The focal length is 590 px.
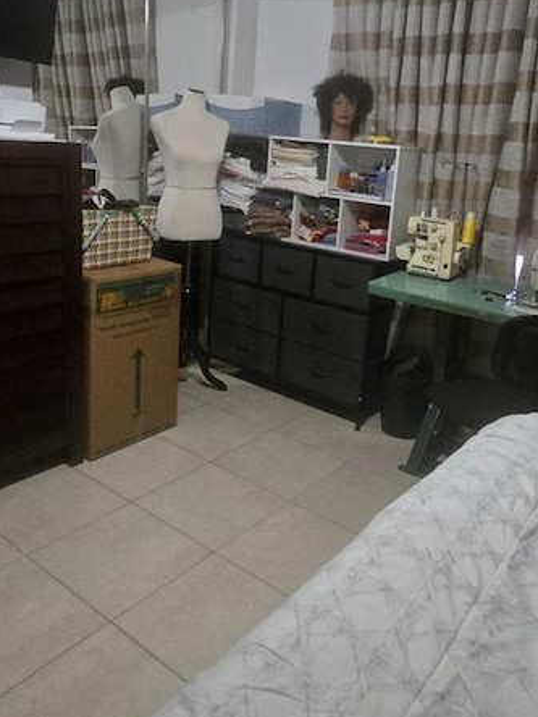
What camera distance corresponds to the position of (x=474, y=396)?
2222 mm

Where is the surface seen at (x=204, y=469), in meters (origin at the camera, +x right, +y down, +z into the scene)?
(-0.26, 0.43, 2.52)

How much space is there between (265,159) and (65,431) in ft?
5.99

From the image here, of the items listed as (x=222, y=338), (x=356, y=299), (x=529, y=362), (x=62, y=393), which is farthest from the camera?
(x=222, y=338)

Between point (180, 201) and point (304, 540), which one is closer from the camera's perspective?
point (304, 540)

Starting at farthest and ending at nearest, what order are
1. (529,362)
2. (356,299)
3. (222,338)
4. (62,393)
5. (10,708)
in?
(222,338), (356,299), (62,393), (529,362), (10,708)

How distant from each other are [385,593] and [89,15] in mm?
2955

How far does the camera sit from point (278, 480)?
249cm

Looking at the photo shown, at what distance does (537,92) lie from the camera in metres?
2.45

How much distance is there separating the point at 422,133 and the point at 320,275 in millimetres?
892

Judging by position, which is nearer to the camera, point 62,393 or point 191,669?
point 191,669

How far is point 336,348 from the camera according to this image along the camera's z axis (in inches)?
115

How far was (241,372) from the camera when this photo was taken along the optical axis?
349 cm

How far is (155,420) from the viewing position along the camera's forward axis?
273 cm

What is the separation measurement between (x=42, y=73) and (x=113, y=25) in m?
0.60

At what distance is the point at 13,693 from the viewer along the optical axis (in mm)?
1544

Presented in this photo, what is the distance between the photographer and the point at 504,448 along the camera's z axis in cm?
131

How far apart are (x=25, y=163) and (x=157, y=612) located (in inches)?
58.3

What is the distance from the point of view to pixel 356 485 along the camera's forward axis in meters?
2.50

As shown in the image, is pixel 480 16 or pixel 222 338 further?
pixel 222 338

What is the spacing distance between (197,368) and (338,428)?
1007 mm

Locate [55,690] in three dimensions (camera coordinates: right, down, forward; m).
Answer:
(-0.51, 0.78, 1.56)

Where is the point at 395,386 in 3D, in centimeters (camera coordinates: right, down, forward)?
(60, 11, 284)
